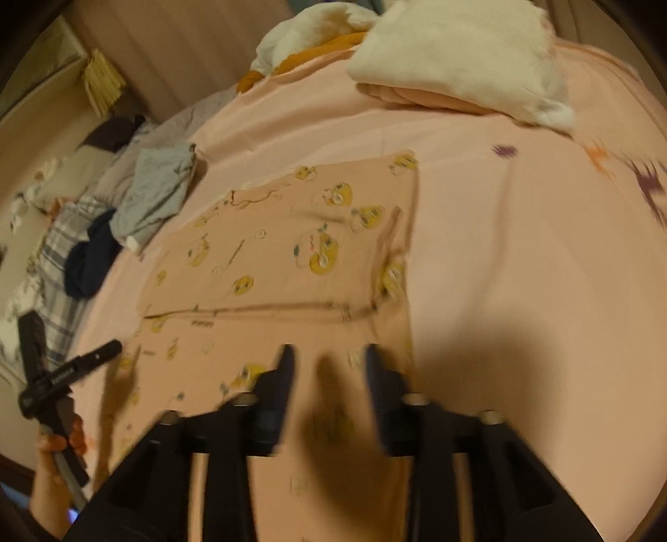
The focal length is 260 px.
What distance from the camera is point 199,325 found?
0.221 metres

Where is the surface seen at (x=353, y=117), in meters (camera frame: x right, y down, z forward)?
(0.031, -0.258, 0.333)

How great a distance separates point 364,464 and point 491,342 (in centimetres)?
9.4

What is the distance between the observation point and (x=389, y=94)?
28.2 cm

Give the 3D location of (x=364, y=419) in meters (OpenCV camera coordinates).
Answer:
(0.017, 0.072, 0.124)

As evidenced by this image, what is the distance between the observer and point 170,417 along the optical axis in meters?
0.064

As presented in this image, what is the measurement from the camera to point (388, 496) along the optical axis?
95mm

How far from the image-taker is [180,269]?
29.6 cm

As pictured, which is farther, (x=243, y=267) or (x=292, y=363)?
(x=243, y=267)

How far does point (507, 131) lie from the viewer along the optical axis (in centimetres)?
18.9

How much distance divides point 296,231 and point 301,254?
1.25 inches

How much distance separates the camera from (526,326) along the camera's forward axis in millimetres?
111

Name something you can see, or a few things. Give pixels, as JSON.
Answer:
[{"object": "plaid cloth", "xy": [58, 258]}]

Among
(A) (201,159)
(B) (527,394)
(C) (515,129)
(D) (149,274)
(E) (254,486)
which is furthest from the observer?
(A) (201,159)

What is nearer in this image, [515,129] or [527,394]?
[527,394]

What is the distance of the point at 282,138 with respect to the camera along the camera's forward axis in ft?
1.283

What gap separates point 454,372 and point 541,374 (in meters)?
0.051

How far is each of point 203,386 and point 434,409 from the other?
0.600 ft
